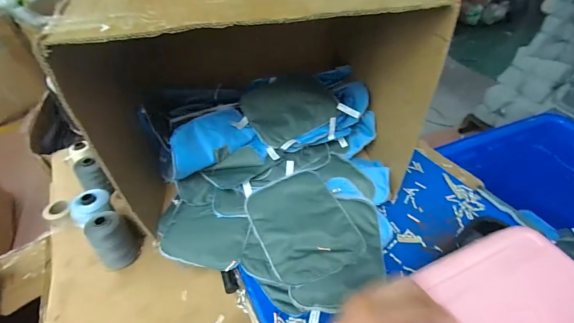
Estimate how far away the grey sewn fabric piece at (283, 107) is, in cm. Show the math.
Edges: (249, 125), (324, 87)
Real size ≈ 21.7 cm
Size in the image = √((324 - 249)² + (125 - 87)²) = 84 px
Focal length ≈ 290 px
Depth = focal length × real size / size in the image = 290 × 21.7 / 84 = 74.9 cm
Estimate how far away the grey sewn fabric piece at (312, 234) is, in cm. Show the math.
Edges: (278, 180), (328, 275)
Real size ≈ 21.4 cm
Size in the image = √((328 - 278)² + (275 - 180)²) = 107 px
Depth = focal length × real size / size in the image = 290 × 21.4 / 107 = 58.0 cm
